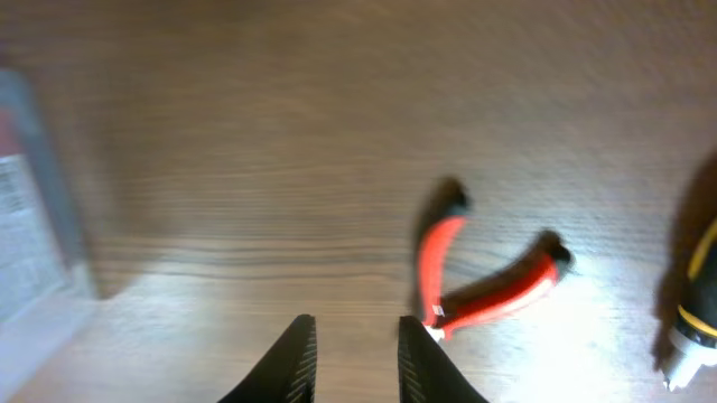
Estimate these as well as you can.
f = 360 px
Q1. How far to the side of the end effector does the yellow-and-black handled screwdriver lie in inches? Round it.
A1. 6 inches right

